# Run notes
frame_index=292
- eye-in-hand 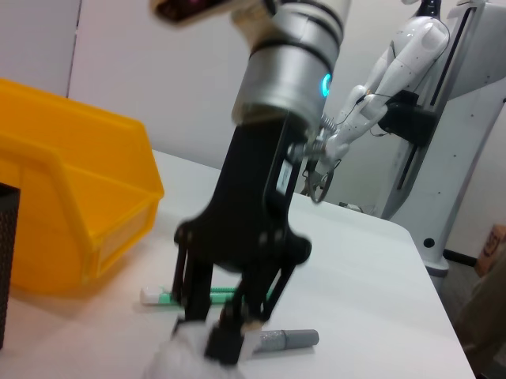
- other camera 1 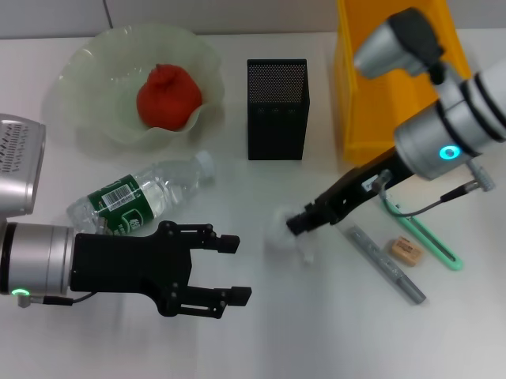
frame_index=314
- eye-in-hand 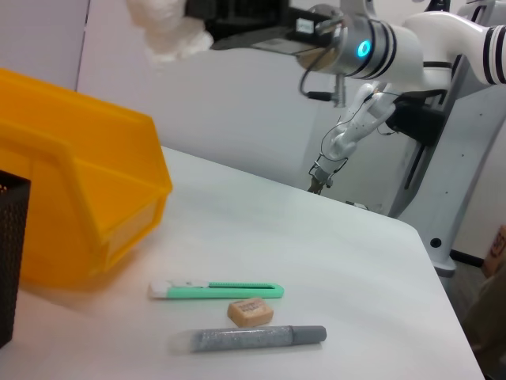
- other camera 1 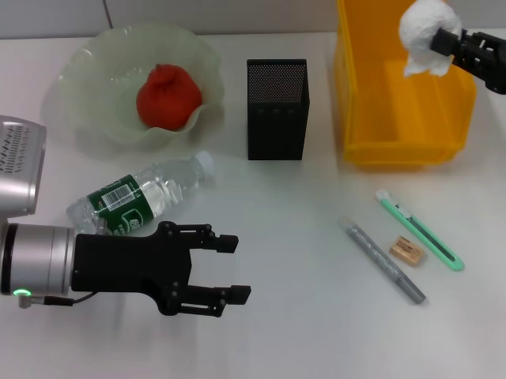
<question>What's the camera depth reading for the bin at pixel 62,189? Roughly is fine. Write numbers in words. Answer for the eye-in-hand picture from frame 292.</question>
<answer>Thirty-two centimetres.</answer>
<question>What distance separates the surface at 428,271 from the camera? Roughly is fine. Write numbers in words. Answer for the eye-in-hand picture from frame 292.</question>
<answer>Two hundred four centimetres.</answer>
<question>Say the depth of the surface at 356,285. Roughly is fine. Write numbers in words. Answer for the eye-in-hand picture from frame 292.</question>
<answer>Fifty-two centimetres.</answer>
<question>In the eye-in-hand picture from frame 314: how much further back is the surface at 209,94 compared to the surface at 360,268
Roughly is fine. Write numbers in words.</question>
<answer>Twenty-five centimetres.</answer>
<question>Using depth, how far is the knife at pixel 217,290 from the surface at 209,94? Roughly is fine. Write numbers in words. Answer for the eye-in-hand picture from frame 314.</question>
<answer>Forty-seven centimetres.</answer>
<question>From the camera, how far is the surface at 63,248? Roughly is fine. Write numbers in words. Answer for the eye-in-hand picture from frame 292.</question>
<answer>Thirty-four centimetres.</answer>
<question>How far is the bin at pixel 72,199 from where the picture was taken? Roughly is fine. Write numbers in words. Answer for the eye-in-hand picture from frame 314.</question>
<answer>Thirty-three centimetres.</answer>
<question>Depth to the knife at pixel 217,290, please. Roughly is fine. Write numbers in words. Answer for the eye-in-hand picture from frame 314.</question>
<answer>Forty-one centimetres.</answer>
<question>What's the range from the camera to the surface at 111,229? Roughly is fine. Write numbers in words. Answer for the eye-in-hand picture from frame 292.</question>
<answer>Thirty-six centimetres.</answer>
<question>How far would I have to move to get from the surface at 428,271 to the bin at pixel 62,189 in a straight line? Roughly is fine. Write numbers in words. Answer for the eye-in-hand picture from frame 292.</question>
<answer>One hundred ninety-six centimetres.</answer>
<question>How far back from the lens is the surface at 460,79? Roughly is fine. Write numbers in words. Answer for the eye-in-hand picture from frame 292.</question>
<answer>One hundred eighty-four centimetres.</answer>
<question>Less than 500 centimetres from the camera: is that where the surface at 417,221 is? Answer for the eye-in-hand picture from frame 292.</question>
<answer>Yes.</answer>
